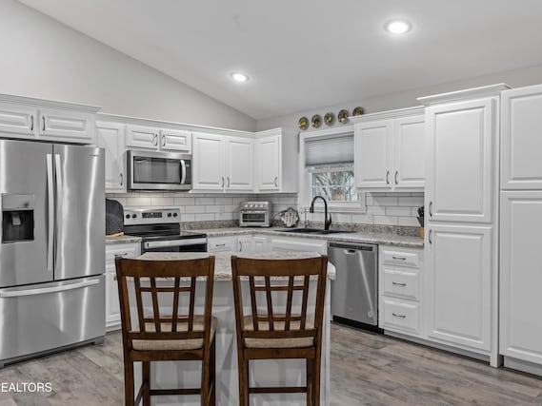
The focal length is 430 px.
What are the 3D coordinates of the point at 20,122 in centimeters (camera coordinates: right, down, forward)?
(-208, -67, 360)

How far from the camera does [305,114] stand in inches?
219

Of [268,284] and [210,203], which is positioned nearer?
[268,284]

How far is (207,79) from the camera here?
17.0ft

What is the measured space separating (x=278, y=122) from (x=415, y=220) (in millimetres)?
2383

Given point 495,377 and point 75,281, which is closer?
point 495,377

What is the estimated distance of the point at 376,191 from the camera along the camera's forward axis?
177 inches

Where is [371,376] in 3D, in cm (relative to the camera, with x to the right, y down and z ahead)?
(73, 126, 314)

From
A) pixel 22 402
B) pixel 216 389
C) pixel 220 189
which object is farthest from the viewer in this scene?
pixel 220 189

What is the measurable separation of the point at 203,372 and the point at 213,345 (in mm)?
301

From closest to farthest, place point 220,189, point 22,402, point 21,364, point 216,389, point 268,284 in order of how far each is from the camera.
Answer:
point 268,284 < point 216,389 < point 22,402 < point 21,364 < point 220,189

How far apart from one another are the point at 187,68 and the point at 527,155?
3580mm

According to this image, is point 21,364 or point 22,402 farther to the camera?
point 21,364

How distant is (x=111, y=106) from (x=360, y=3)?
9.45 ft

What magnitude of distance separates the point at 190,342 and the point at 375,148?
3.06 meters

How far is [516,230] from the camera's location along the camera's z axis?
3223 millimetres

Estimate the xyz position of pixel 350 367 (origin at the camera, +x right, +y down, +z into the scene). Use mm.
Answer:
(602, 1254, 3297)

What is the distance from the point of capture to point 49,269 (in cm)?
355

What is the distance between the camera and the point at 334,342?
151 inches

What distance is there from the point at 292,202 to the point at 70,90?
9.53ft

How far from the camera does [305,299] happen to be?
194 centimetres

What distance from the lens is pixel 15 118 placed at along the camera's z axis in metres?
3.58

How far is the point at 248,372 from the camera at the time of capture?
2094mm
